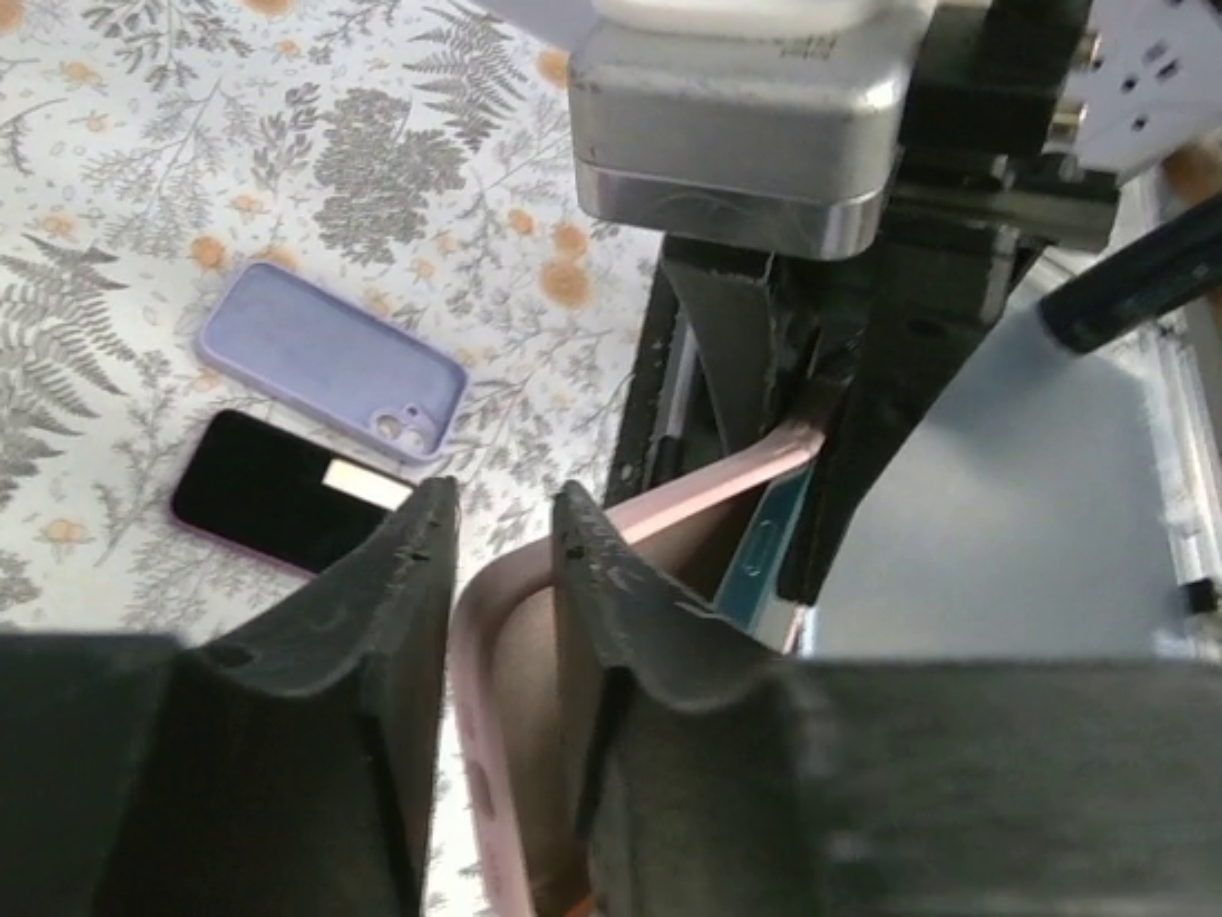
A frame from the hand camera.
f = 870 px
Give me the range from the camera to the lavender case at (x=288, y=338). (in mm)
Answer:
Around 506 millimetres
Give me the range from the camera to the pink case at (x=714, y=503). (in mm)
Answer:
Around 178 millimetres
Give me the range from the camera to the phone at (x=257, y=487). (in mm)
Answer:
Around 455 millimetres
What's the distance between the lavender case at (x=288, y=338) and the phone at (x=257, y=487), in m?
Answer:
Around 0.096 metres
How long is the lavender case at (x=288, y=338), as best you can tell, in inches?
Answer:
Around 6.0 inches
